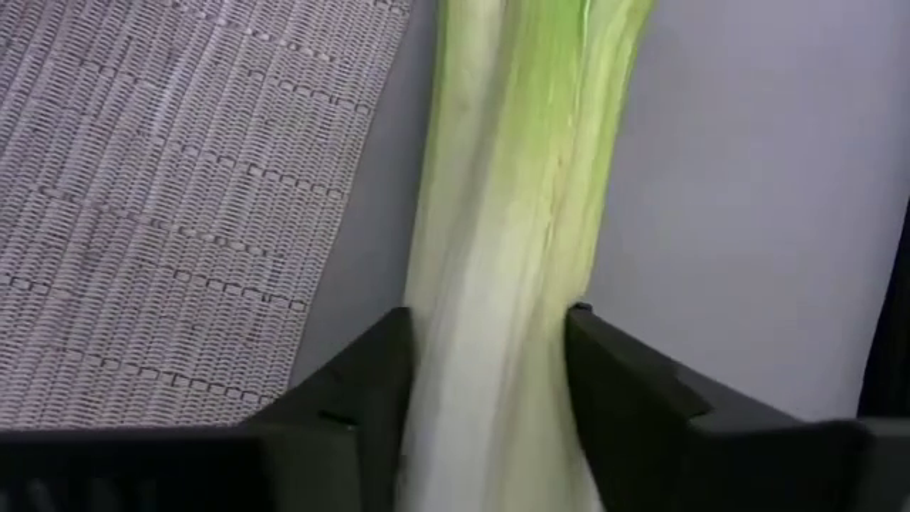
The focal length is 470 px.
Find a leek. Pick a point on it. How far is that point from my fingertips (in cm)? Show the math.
Where the fingertips would meet: at (496, 331), depth: about 10.9 cm
Leek: at (535, 56), depth: about 10.2 cm
Ahead = object depth - fingertip depth = 10.2 - 10.9 = -0.7 cm
Right of the fingertips: about 0.8 cm
Down from the fingertips: about -6.2 cm
Distance = sqrt(ahead^2 + right^2 + down^2) = sqrt((-0.7)^2 + 0.8^2 + (-6.2)^2) = 6.3 cm
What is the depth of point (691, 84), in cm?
13.9
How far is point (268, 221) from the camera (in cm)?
11.8
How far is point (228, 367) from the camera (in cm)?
11.4
